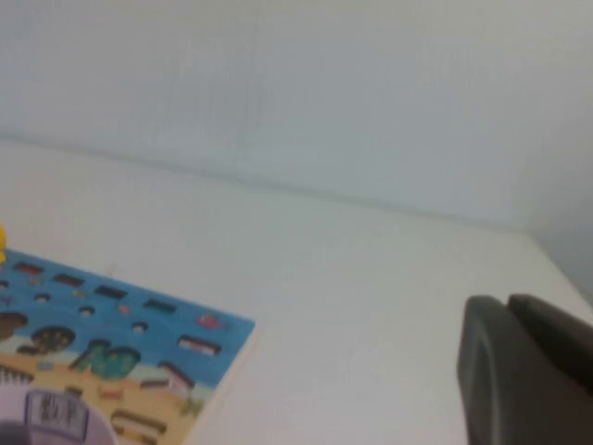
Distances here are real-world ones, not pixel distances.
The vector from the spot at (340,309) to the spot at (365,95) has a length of 0.327 meters.
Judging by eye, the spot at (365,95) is 0.719 meters from the camera.
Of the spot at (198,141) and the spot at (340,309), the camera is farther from the spot at (198,141).
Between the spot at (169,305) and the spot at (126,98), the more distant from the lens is the spot at (126,98).
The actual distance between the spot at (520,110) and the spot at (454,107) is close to 0.080 meters.
